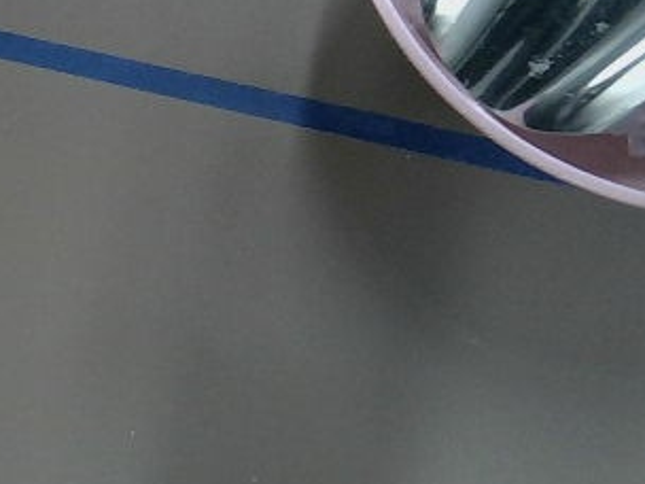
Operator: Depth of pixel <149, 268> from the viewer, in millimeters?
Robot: 348 mm
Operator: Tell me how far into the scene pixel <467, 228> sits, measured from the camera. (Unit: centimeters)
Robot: 33.8 cm
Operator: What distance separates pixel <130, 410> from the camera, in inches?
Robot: 13.6 in
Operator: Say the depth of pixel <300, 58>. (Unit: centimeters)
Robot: 34.7 cm
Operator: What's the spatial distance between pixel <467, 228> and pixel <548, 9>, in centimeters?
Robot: 8.9 cm
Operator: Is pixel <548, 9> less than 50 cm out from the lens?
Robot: yes
